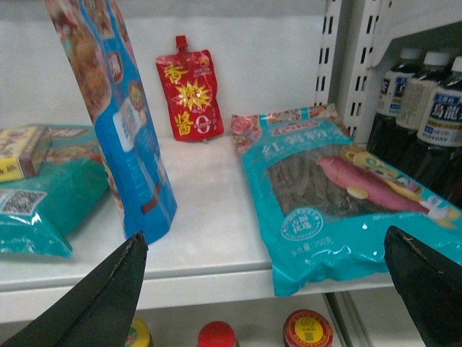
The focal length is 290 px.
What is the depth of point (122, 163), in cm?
24.0
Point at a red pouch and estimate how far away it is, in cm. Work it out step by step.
Pixel: (186, 72)
Endpoints: (177, 36), (203, 139)
Size in pixels = √((203 − 177)² + (139 − 36)²) = 106 px
Actual size ≈ 17.3 cm
Depth = focal length × actual size / size in pixels = 290 × 17.3 / 106 = 47.3 cm
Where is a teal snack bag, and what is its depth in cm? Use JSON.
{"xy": [328, 200], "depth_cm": 29.6}
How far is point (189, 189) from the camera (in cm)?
39.2
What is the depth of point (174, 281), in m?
0.269
